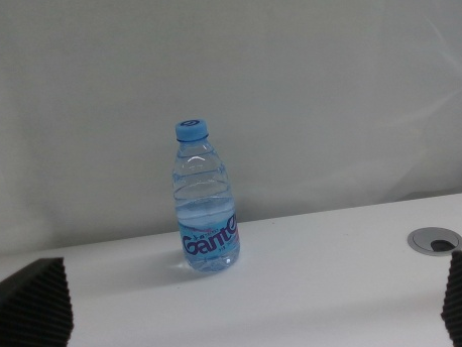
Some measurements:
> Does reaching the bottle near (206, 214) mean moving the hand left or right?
Left
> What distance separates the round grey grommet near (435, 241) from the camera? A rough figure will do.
20 in
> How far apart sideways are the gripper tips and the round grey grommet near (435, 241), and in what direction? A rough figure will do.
Right by 8 in
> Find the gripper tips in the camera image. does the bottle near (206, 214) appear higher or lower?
Higher
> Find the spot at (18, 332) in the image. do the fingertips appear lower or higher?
Higher
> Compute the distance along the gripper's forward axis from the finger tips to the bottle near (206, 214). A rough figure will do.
13 in
